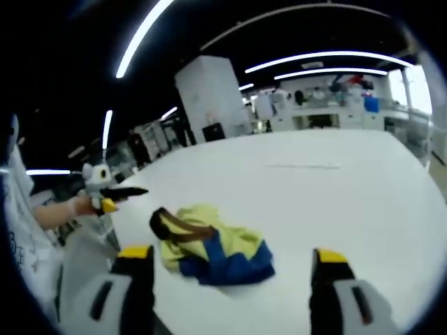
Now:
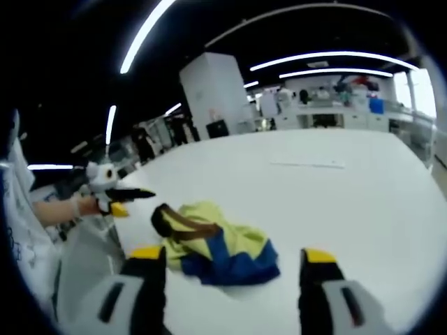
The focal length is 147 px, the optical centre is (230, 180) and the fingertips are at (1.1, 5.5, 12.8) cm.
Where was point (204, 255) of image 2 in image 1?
[201, 256]
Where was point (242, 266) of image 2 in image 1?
[238, 266]
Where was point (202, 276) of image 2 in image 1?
[199, 276]
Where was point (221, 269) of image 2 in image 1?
[218, 270]
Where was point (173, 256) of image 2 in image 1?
[171, 258]
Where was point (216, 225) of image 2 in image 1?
[211, 227]
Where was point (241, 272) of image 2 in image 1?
[237, 272]
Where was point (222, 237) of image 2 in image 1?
[218, 239]
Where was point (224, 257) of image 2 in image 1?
[220, 258]
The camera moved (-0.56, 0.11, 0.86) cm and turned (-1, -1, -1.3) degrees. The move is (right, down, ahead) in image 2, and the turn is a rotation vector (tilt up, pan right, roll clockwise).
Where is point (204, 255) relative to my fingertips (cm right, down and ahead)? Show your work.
In image 1: (201, 256)
Lens distortion: too large to triangulate
Estimated depth ≈ 21.6 cm
Right of the camera ≈ -4.1 cm
Down from the camera ≈ 12.3 cm
From the fingertips = (right, down, depth) − fingertips = (-4.1, 12.3, 21.6) − (1.1, 5.5, 12.8) = (-5.2, 6.8, 8.8) cm
Between the fingers? no
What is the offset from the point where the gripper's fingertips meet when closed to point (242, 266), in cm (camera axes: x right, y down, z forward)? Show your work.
In image 1: (238, 266)
Lens distortion: too large to triangulate
Estimated depth ≈ 18.9 cm
Right of the camera ≈ 1.8 cm
Down from the camera ≈ 12.7 cm
From the fingertips = (right, down, depth) − fingertips = (1.8, 12.7, 18.9) − (1.1, 5.5, 12.8) = (0.7, 7.2, 6.1) cm
Between the fingers? no
